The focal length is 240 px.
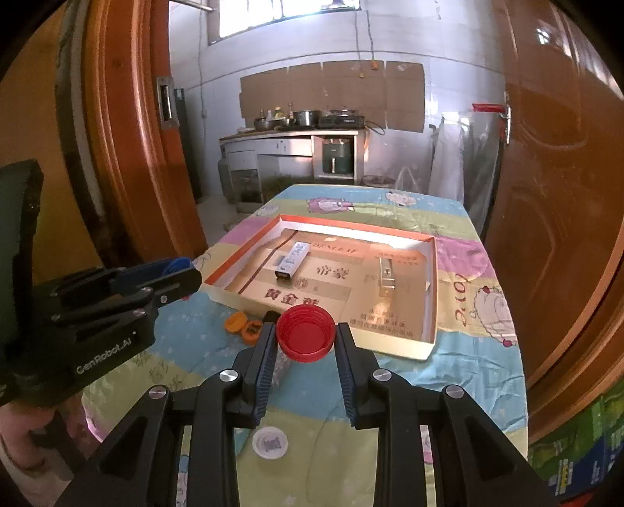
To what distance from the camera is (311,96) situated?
1812 millimetres

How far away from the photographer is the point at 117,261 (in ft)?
0.948

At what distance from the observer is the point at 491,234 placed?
0.898 m

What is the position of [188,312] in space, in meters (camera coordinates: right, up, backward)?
(-0.169, -0.065, -0.309)

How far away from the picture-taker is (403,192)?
0.641 meters

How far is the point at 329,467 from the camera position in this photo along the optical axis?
14.9 centimetres

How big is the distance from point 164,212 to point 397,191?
23.79 inches

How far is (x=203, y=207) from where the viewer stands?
2.513m

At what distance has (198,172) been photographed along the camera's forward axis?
270.0 centimetres

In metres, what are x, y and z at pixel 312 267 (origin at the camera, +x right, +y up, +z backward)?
(0.008, 0.000, -0.368)

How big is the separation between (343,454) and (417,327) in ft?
0.555

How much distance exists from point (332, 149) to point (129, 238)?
170.6 centimetres

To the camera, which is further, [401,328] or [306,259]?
[306,259]

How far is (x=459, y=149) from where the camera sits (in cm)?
108.8

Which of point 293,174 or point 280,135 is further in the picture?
point 293,174

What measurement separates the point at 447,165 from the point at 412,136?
0.767 meters
